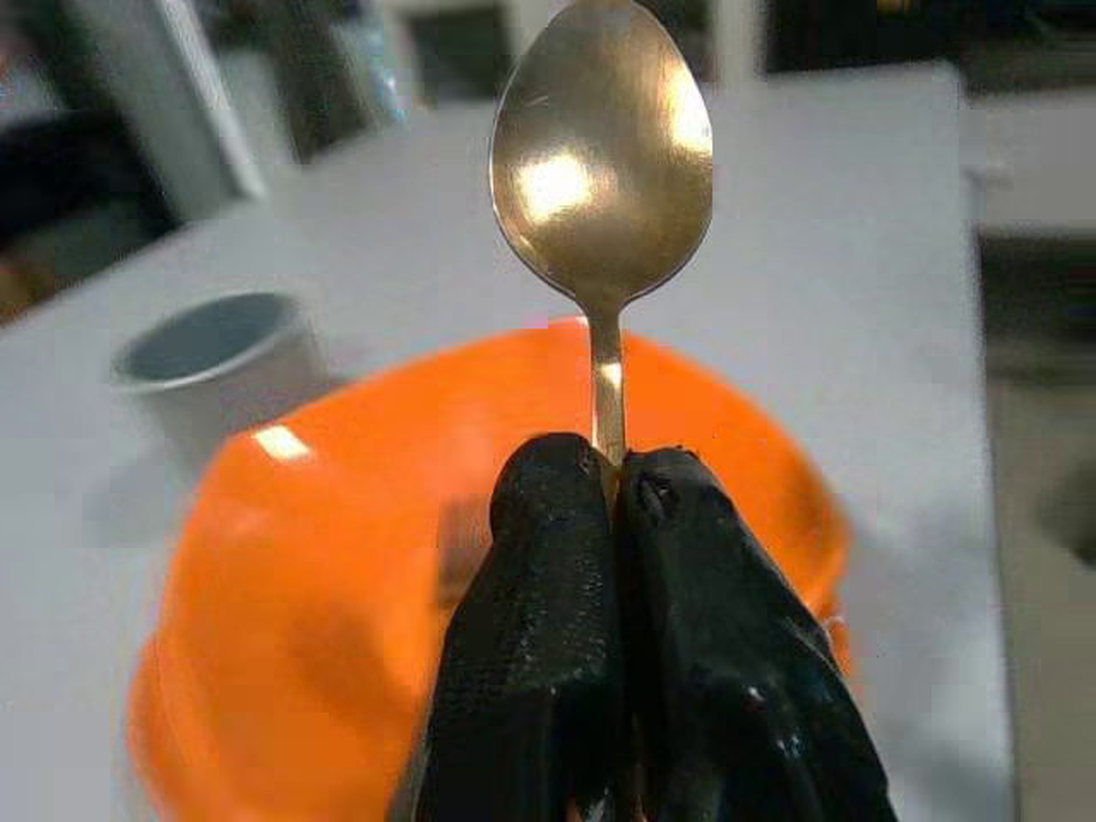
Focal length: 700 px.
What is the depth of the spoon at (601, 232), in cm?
11.7
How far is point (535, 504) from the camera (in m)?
0.08
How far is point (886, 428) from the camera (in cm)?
28.9
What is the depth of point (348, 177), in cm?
82.3
